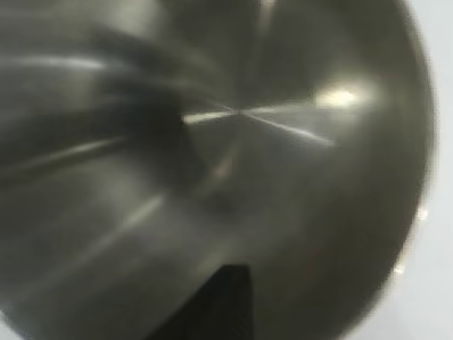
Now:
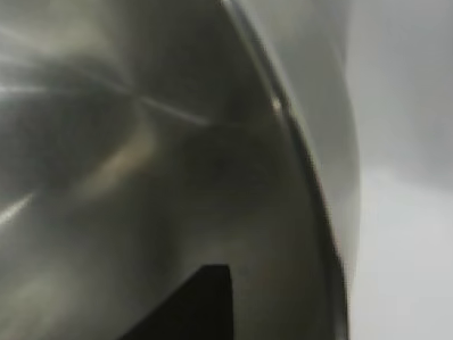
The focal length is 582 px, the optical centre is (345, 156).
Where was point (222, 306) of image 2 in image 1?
on the gripper
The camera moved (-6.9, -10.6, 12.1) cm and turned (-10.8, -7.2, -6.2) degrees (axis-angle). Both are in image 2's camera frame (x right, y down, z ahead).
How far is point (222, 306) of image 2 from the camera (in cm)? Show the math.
In image 1: it moves with the camera, so can't triangulate
Estimated depth ≈ 11.0 cm
